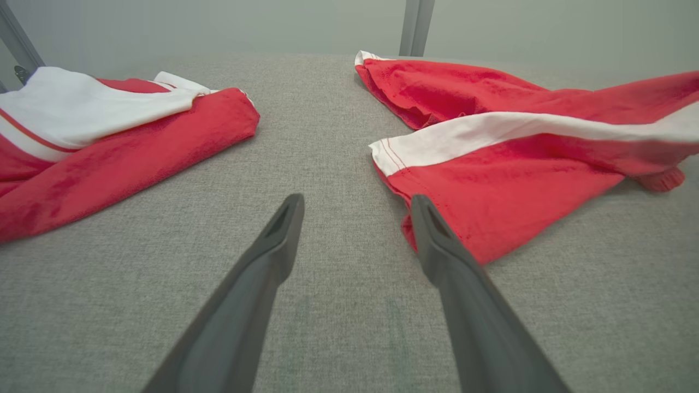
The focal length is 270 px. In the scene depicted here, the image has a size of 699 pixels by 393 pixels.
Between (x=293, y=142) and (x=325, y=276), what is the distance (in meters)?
0.120

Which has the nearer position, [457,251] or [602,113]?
[457,251]

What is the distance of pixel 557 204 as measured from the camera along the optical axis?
17.1cm

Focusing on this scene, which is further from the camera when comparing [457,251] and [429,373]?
[429,373]

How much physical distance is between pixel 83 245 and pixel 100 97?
132 mm

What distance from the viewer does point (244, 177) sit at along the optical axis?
19.8 cm

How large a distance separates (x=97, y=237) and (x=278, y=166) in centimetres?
12.3

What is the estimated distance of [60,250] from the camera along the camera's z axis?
15.4 centimetres

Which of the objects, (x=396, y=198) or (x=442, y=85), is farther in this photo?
(x=442, y=85)

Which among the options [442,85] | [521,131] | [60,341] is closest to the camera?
[60,341]

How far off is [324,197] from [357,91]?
0.156 m

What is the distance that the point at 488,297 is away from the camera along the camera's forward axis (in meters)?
0.064

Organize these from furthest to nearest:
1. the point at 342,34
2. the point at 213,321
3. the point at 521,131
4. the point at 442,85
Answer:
the point at 342,34 → the point at 442,85 → the point at 521,131 → the point at 213,321

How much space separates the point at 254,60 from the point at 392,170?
0.965 ft

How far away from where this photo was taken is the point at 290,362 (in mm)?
128

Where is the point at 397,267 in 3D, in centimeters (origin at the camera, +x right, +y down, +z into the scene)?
(2.9, 4.8, 15.8)

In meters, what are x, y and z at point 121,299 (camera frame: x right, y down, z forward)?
(-0.124, 0.062, 0.139)

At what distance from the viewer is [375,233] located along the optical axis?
6.74 inches

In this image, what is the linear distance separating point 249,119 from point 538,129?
0.217m

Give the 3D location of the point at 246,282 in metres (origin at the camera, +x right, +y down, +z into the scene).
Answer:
(-0.026, 0.024, 0.068)

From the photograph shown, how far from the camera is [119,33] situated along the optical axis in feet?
2.076

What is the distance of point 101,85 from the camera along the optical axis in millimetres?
220

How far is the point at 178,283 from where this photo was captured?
0.147 m
